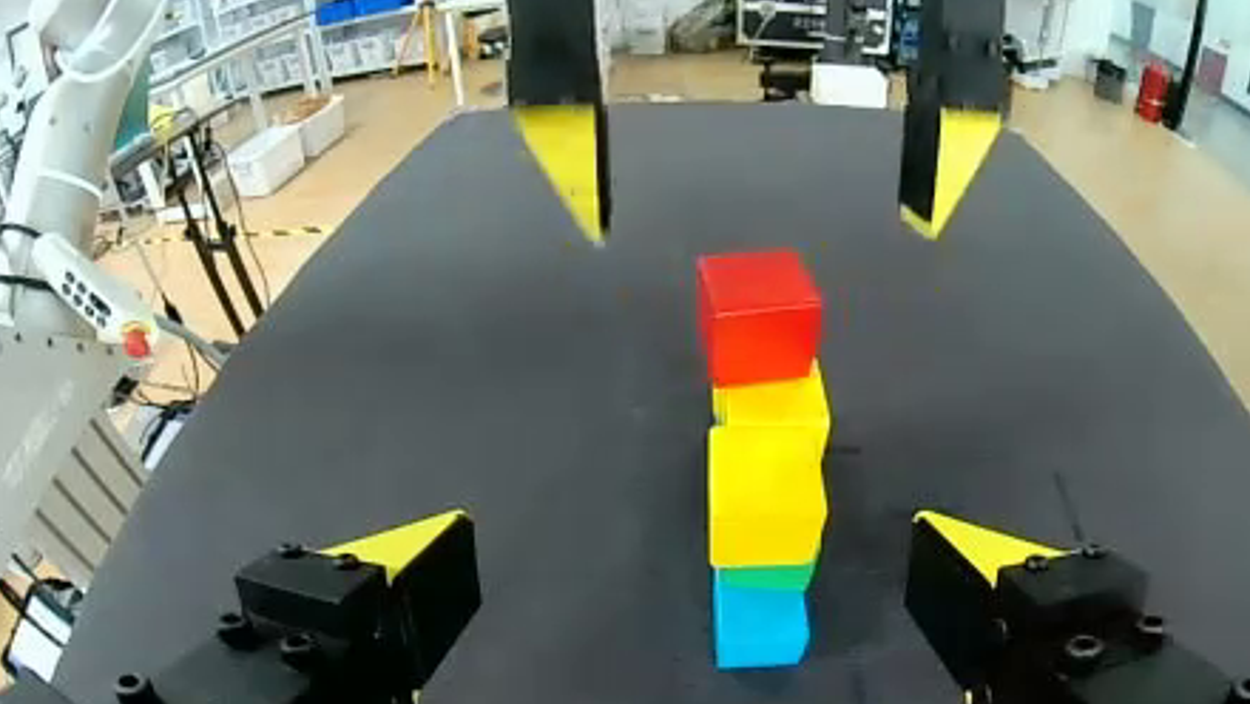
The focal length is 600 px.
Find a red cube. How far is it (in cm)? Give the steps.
Location: (757, 296)
Edge pixels: (756, 255), (764, 380)
Span in pixels = √((764 - 756)² + (380 - 255)²) = 125 px
Real span ≈ 3.8 cm
Distance = focal length · real span / span in pixels = 600 · 3.8 / 125 = 18.2 cm
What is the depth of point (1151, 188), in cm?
240.7
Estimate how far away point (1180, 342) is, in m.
0.328
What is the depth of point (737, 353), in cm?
17.2
